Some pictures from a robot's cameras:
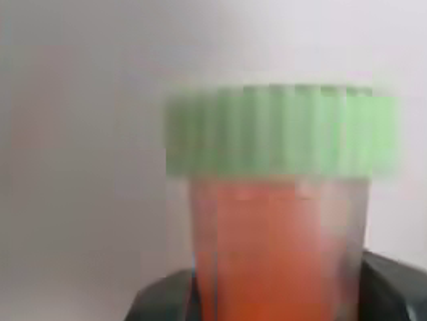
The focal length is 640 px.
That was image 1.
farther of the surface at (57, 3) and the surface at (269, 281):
surface at (57, 3)
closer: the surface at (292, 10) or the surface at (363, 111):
surface at (363, 111)
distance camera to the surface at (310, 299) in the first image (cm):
8
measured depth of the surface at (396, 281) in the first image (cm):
8
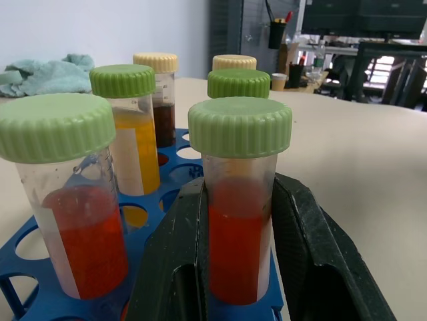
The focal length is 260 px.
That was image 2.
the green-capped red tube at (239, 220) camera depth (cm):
9
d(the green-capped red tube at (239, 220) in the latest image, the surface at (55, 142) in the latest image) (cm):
6
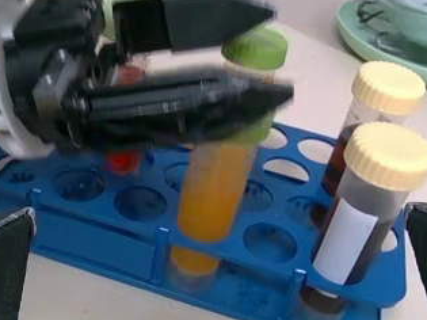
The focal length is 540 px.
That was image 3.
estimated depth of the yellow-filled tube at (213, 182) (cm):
24
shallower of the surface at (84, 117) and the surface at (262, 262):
surface at (84, 117)
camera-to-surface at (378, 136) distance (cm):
22
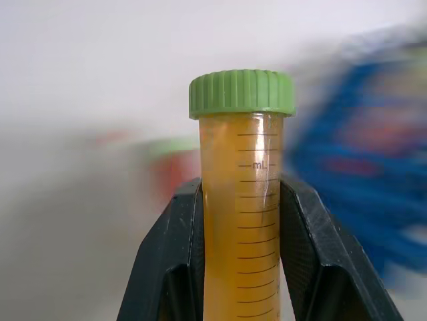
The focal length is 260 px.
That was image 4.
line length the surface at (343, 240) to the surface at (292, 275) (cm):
2
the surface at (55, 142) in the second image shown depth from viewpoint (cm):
7
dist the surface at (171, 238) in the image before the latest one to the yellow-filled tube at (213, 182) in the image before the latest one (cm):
4
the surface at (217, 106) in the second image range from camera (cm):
8
